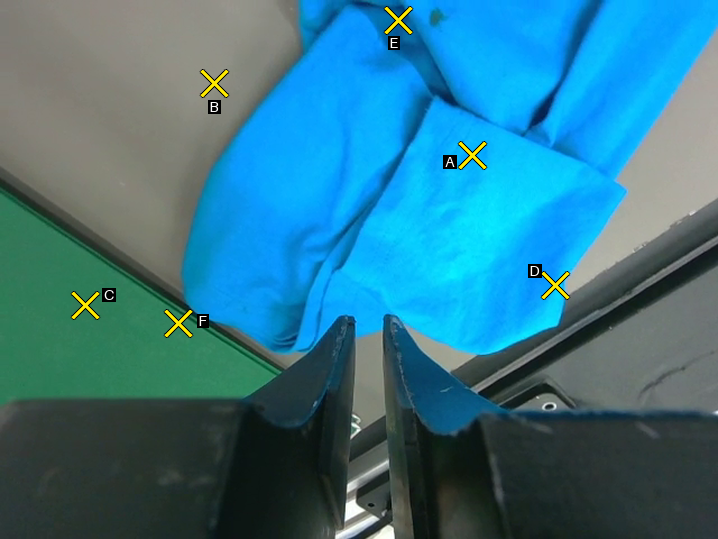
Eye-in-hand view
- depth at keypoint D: 22.3 centimeters
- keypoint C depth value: 26.7 centimeters
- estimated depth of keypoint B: 21.8 centimeters
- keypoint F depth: 27.9 centimeters
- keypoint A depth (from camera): 20.3 centimeters
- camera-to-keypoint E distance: 18.8 centimeters
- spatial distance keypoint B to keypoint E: 9.6 centimeters
